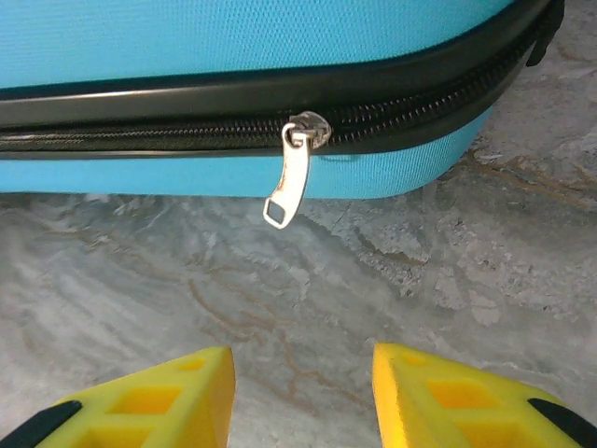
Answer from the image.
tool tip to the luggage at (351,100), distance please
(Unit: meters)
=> I estimate 0.074 meters.
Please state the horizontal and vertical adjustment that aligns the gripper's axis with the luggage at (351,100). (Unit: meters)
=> It's 0.014 meters right and 0.059 meters up in the gripper's frame.
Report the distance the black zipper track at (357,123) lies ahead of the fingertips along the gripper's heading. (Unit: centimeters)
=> Estimated 4.1 centimeters.
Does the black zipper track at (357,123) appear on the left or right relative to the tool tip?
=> Right!
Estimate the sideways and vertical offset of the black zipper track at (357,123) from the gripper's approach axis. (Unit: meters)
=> Shift 0.016 meters right and 0.053 meters up.
